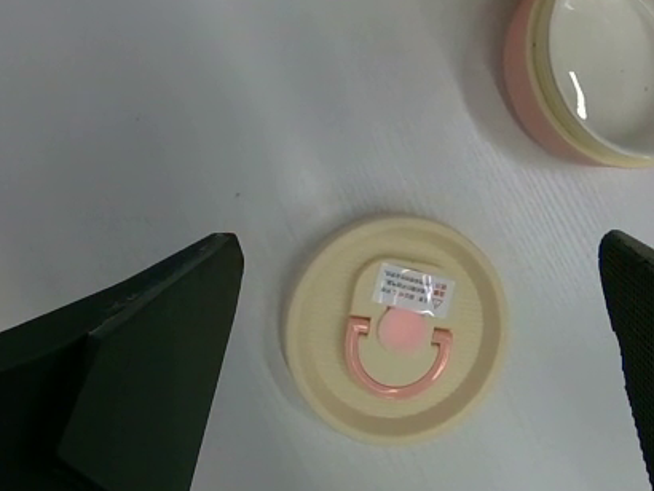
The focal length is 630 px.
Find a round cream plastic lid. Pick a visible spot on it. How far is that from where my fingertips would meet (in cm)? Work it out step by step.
Where the fingertips would meet: pixel (414, 248), depth ≈ 14.9 cm
Round cream plastic lid: pixel (390, 375), depth ≈ 31.1 cm
Forward = object depth - fingertip depth = 31.1 - 14.9 = 16.2 cm
Right of the fingertips ≈ -1.1 cm
Down from the fingertips ≈ 8.4 cm
Total distance = √(forward² + right² + down²) = √(16.2² + (-1.1)² + 8.4²) = 18.3 cm
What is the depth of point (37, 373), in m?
0.073
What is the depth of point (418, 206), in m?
0.333
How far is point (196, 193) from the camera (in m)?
0.306
